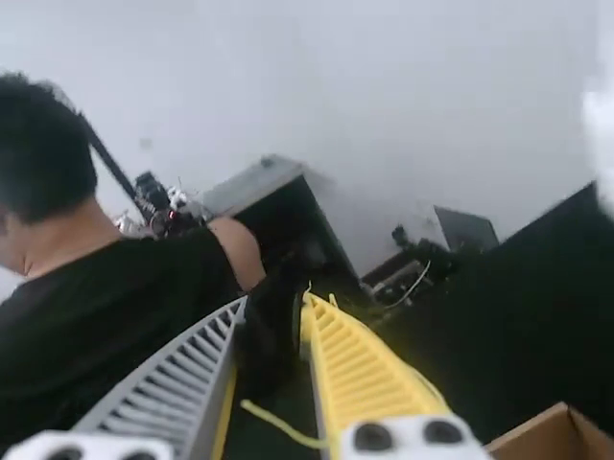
What is the distance between the camera and the spot at pixel (x=177, y=395)? Use centimetres. No need to be exact. Return JSON. Answer: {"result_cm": 9}
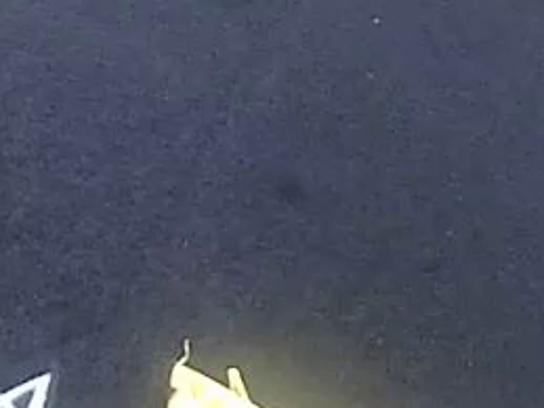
What is the distance between the camera and the spot at pixel (x=152, y=36)? Use centimetres. No need to be exact. Return JSON. Answer: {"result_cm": 35}
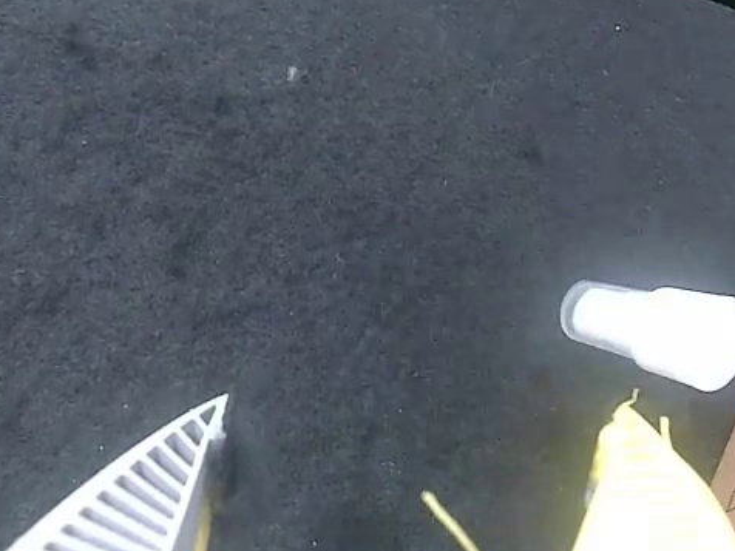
What is the distance between the camera and the spot at pixel (x=207, y=292)? Use centimetres. No need to be exact. Return JSON. Answer: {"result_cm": 22}
